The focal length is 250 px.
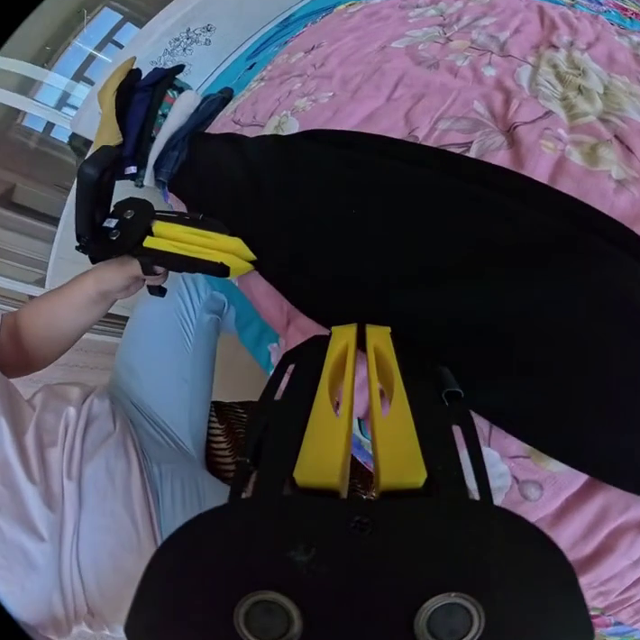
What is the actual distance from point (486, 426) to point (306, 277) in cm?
20.0

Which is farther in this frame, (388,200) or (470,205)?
(388,200)

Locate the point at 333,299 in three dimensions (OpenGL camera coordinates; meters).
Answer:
(0.012, 0.018, -0.222)

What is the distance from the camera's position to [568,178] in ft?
0.397

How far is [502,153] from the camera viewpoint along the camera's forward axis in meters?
0.162

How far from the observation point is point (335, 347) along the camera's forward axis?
104mm

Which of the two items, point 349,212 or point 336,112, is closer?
point 349,212

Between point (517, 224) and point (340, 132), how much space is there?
0.755 ft

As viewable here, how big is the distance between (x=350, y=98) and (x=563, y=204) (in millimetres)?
327

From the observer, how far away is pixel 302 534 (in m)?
0.042

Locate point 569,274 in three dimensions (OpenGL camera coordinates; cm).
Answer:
(17.0, 3.4, -11.7)

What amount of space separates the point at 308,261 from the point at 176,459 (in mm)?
293

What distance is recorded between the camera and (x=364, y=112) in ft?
0.891

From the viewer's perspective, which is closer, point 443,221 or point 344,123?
point 443,221

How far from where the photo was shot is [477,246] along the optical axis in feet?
0.522

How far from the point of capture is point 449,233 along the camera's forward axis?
0.562ft

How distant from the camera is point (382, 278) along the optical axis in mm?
198

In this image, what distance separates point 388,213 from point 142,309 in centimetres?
33.8

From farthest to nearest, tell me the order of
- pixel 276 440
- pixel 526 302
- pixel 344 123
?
pixel 344 123
pixel 526 302
pixel 276 440

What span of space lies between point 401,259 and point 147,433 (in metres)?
0.334

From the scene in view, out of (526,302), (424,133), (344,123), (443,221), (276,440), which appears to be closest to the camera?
(276,440)

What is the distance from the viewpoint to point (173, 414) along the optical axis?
29.9 centimetres

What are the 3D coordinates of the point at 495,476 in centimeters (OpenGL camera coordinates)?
(12.0, -11.2, -12.9)
